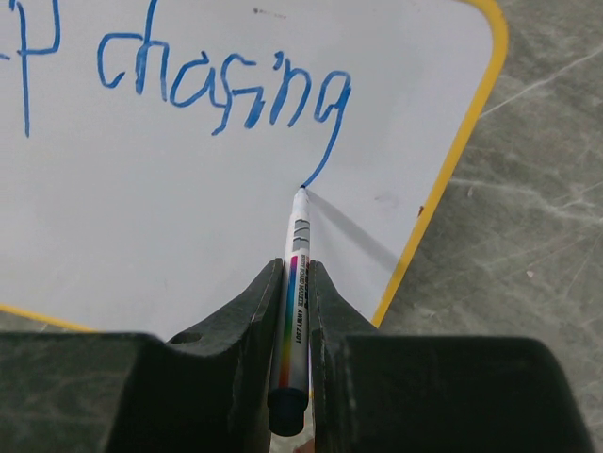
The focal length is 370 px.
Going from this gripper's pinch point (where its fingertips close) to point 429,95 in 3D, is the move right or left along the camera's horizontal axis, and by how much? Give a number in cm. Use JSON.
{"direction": "right", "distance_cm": 6.1}

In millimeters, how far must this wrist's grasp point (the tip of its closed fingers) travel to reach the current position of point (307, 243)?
13

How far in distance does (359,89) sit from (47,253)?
23.2 centimetres

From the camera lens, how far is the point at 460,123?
176mm

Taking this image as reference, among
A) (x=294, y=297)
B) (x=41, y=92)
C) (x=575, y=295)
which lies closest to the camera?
(x=294, y=297)

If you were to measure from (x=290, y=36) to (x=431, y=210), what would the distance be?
0.113 m

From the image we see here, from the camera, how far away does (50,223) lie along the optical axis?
23.9cm

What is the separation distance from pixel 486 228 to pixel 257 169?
0.196m

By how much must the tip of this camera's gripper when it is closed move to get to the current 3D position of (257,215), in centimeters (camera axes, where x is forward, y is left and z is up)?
(7.0, 2.5, 2.4)

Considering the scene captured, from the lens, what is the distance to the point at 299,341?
0.340 feet

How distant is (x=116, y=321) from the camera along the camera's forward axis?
0.899 ft

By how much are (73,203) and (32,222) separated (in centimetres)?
3.8

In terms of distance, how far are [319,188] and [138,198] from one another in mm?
110

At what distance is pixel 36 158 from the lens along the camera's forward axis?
218 mm

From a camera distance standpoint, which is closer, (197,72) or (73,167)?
(197,72)

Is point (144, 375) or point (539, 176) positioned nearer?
point (144, 375)

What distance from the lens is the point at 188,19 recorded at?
0.170m

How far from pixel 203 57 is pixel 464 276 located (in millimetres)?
240

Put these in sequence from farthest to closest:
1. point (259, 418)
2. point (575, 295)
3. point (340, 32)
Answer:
point (575, 295) > point (340, 32) > point (259, 418)

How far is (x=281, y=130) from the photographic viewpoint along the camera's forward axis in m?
0.189

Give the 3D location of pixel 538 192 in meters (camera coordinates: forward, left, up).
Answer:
(0.292, -0.183, 0.026)

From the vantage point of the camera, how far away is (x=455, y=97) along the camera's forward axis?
170 millimetres

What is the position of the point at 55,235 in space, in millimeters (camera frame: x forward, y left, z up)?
(244, 168, -7)

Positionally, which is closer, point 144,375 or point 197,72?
point 144,375

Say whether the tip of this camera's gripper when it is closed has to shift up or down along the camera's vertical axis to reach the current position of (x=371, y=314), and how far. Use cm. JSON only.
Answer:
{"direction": "down", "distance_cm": 3.9}

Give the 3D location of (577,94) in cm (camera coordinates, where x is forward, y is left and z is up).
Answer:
(29.9, -21.9, 10.6)

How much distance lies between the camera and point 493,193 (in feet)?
0.976
